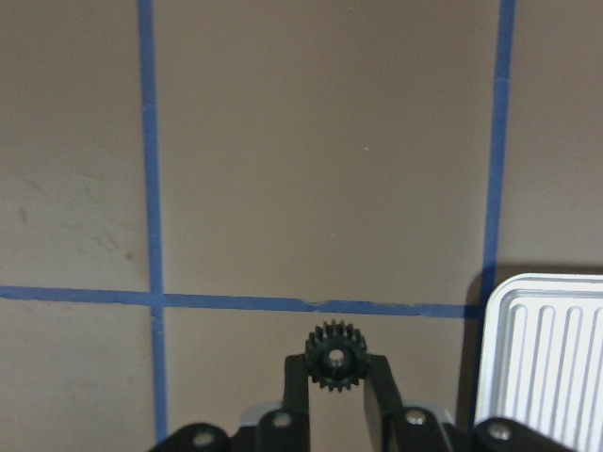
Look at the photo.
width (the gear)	0.9 in
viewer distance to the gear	6.5 in
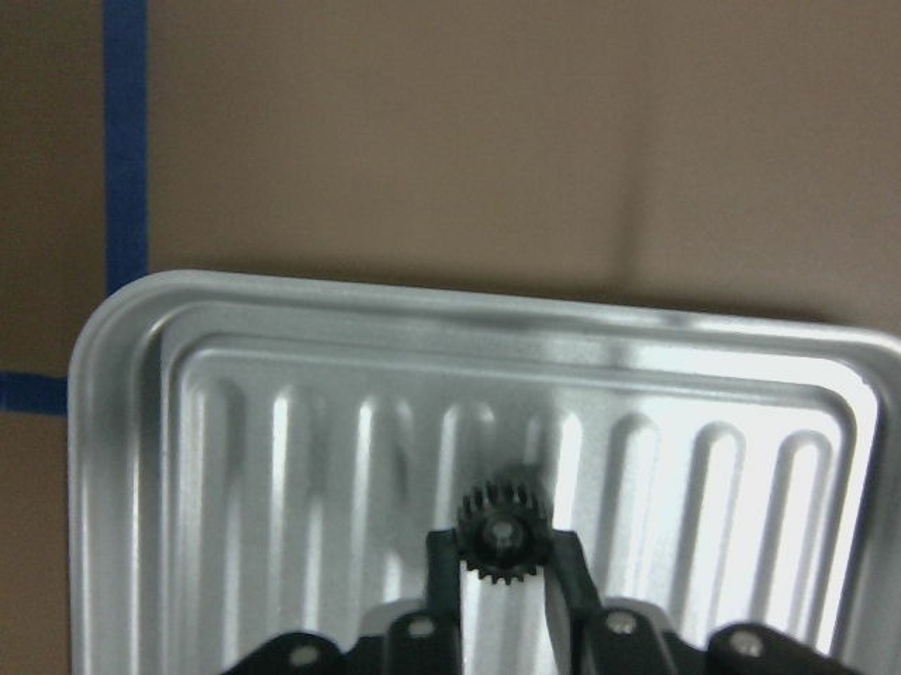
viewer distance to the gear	6.0 in
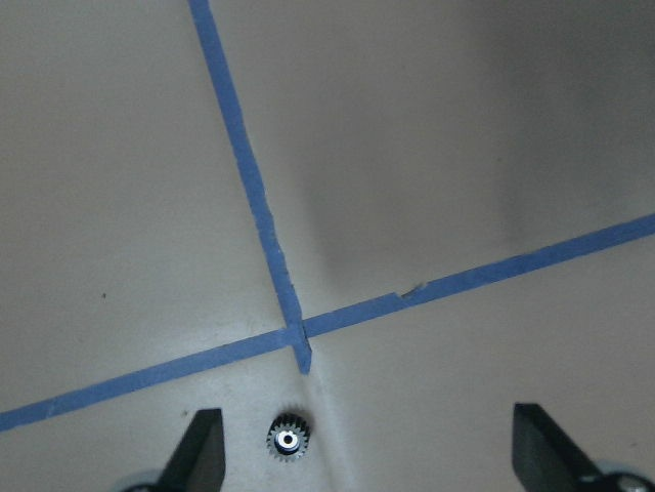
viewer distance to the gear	9.9 in
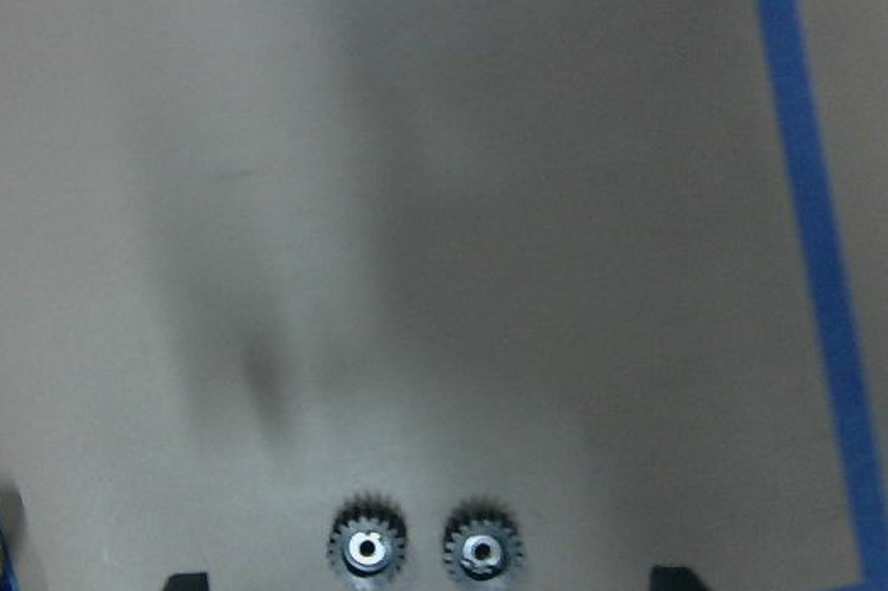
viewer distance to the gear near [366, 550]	8.8 in
